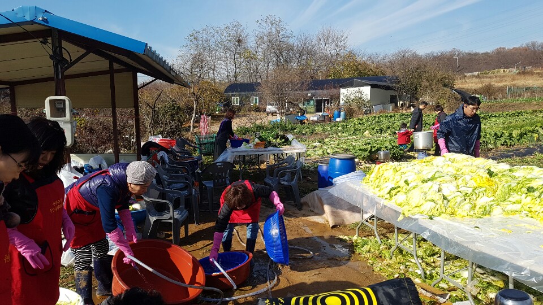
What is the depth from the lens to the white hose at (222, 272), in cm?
340.0
